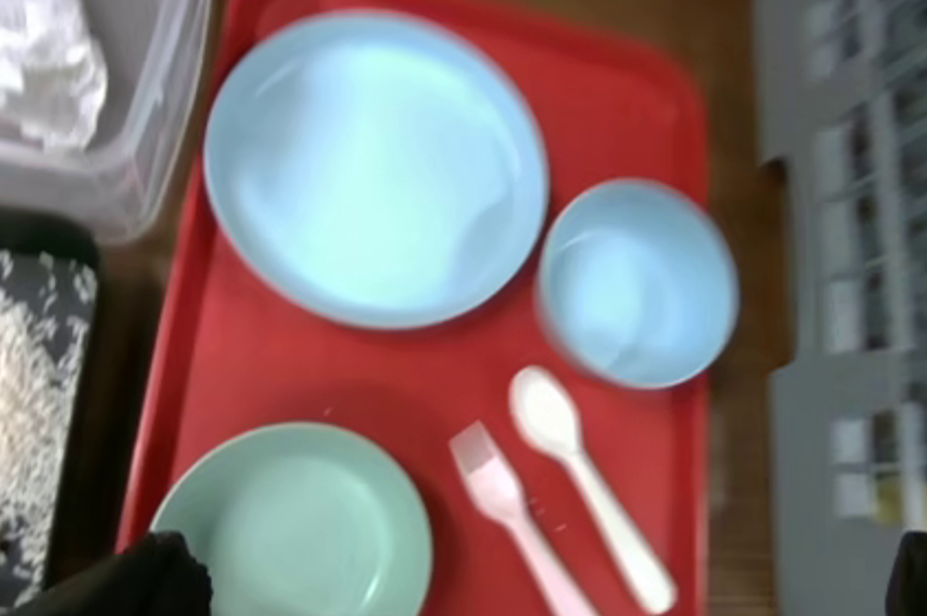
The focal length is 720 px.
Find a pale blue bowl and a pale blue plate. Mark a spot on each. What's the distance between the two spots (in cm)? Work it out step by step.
Pale blue bowl: pixel (639, 280), depth ≈ 44.7 cm
Pale blue plate: pixel (379, 166), depth ≈ 40.9 cm
Gap in the image plane ≈ 16.6 cm
Depth gap = 44.7 − 40.9 = 3.8 cm
Total distance = √(gap in the image plane² + depth gap²) = √(16.6² + 3.8²) = 17.0 cm
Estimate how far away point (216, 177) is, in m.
0.362
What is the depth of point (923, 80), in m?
0.529
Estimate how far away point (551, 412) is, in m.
0.400
